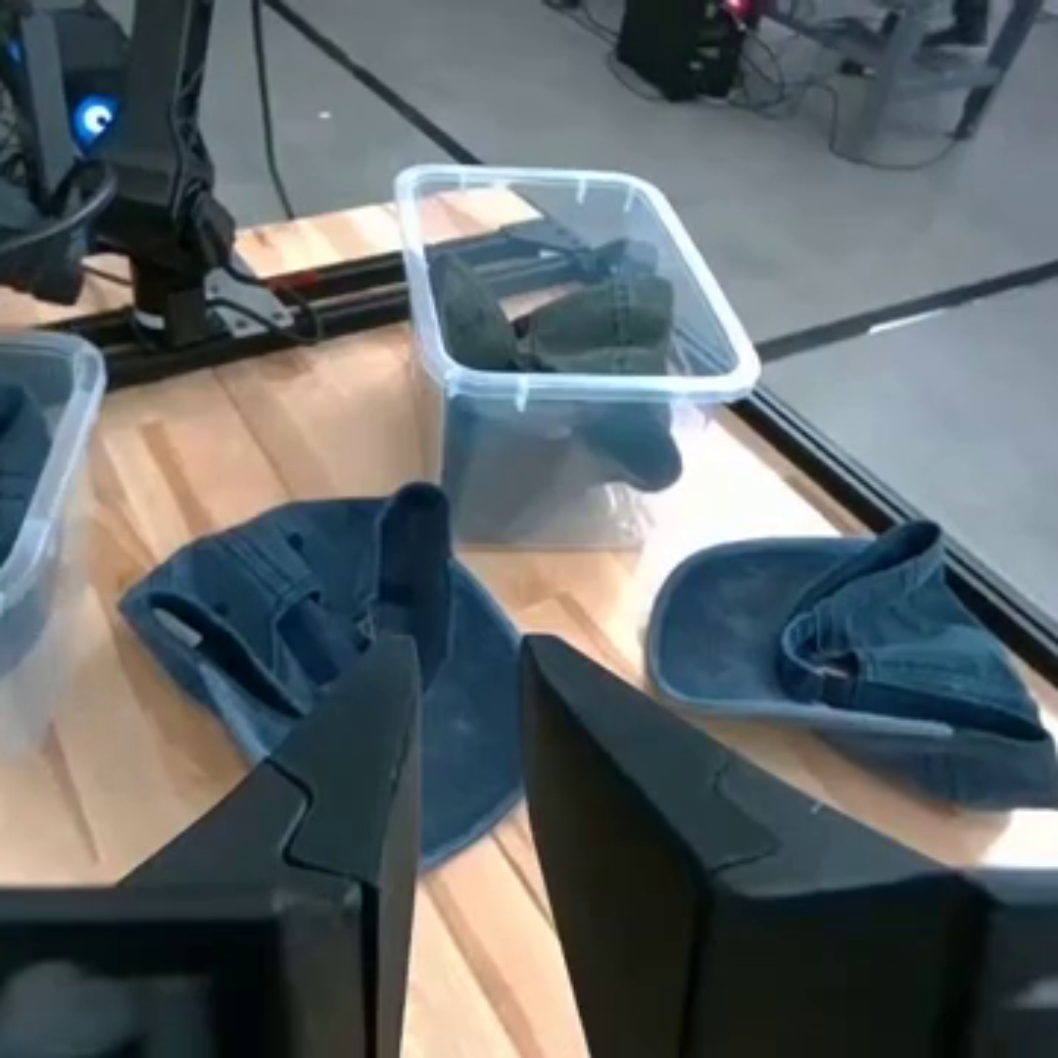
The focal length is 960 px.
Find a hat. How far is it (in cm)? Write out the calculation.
Pixel: (815, 633)
Endpoints: (677, 569), (1028, 694)
Span in the image = √((1028 − 677)² + (694 − 569)²) = 373 px
Physical span ≈ 20.6 cm
Distance from the camera = focal length × physical span ÷ span in the image = 960 × 20.6 ÷ 373 = 53.0 cm
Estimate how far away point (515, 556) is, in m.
0.612
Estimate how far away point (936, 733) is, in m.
0.470
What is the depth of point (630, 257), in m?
0.683
